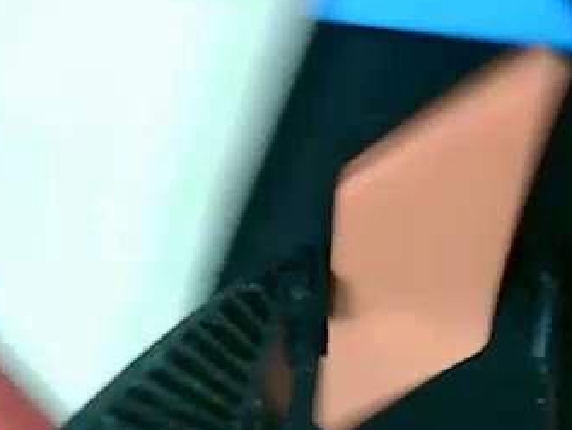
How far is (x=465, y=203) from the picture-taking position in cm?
11.0

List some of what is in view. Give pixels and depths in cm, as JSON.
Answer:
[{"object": "orange wooden parallelogram", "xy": [422, 197], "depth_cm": 11.1}]

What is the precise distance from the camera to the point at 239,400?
9.7 cm

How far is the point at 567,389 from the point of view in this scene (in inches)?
3.63

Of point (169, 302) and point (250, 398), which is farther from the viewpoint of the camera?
point (169, 302)

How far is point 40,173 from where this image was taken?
0.120 meters

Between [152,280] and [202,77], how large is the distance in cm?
3.7

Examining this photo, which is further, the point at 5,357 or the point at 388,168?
the point at 5,357

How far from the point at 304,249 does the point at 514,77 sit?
0.043 metres

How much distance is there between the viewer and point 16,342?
141 millimetres

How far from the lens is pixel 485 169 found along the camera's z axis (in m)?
0.107

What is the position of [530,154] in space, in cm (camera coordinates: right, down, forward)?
(3.4, -0.8, 10.5)

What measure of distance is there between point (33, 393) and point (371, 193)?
7.5 cm

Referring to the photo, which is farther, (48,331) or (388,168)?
(48,331)

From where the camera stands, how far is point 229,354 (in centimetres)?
10.5

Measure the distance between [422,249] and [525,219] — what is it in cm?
1.6

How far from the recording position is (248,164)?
0.118 meters

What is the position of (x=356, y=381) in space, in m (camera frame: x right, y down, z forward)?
(0.012, 0.029, 0.137)
